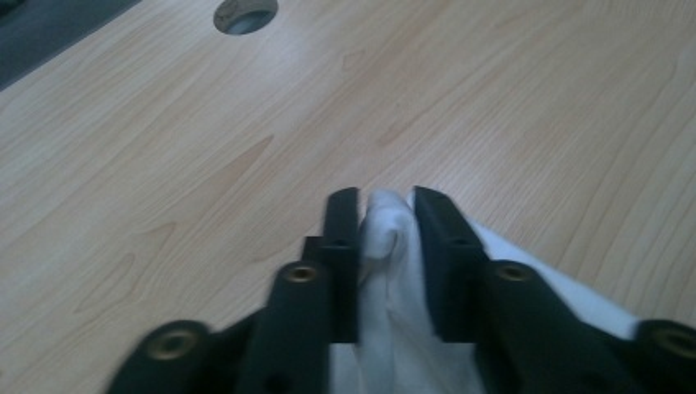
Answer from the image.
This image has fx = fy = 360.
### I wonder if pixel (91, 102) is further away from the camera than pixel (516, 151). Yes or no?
yes

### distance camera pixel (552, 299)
0.063 meters

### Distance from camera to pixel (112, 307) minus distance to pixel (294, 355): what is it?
0.120 meters

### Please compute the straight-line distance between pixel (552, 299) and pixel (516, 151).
0.141 meters

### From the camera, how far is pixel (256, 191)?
0.193 meters

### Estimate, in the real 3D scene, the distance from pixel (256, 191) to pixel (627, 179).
0.188 meters

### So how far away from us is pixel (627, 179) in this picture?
0.173 meters

